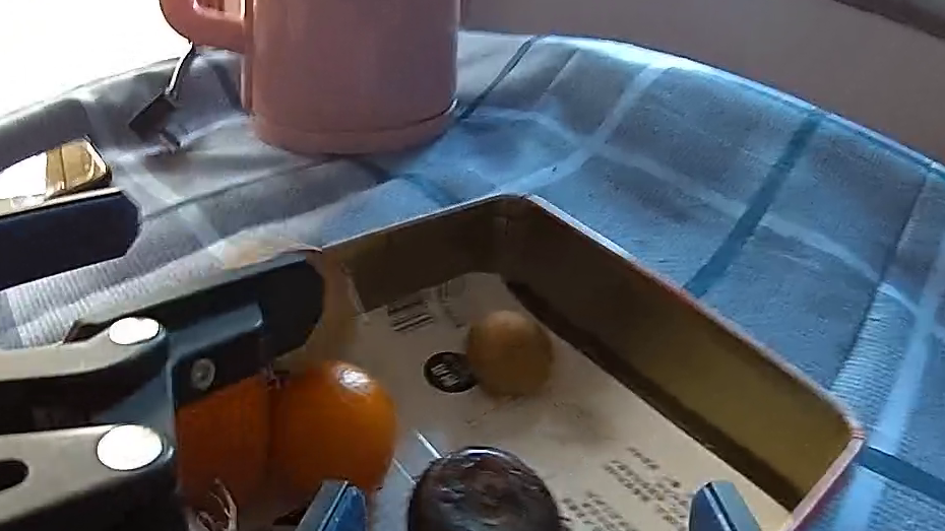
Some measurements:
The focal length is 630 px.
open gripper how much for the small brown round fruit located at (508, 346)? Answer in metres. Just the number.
0.028
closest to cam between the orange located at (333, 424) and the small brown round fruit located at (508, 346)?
orange
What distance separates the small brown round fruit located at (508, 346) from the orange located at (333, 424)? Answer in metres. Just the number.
0.066
